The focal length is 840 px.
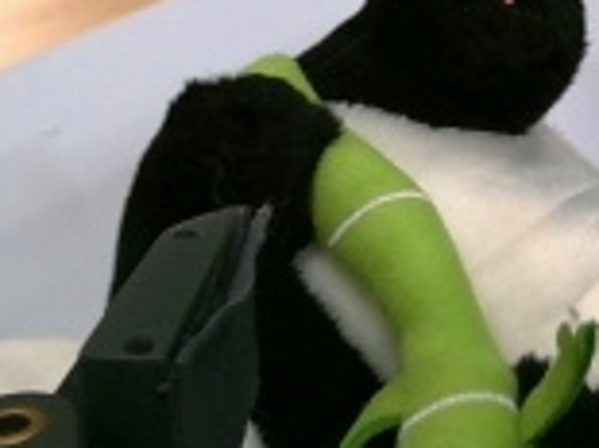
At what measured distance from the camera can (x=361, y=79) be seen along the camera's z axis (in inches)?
6.65

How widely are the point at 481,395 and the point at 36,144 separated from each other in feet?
0.684

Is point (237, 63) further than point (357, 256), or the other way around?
point (237, 63)

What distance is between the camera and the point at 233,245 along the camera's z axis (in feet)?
0.308

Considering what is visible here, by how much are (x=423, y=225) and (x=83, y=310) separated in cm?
14.3

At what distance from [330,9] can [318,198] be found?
20.6 centimetres

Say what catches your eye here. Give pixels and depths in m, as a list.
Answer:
- green bamboo stalk (442, 403): 0.117 m

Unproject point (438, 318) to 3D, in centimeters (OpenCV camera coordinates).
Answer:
(2.2, 1.5, 12.8)

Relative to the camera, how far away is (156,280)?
85 mm

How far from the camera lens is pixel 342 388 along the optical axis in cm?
14.6

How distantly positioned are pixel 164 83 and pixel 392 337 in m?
0.192

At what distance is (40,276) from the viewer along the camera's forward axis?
25.7 centimetres

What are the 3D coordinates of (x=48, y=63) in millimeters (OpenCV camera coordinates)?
(-88, -57, 309)

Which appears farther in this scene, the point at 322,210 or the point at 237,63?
the point at 237,63

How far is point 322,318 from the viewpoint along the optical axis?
0.145 metres

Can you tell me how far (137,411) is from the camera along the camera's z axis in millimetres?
71

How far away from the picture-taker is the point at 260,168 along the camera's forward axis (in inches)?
5.78
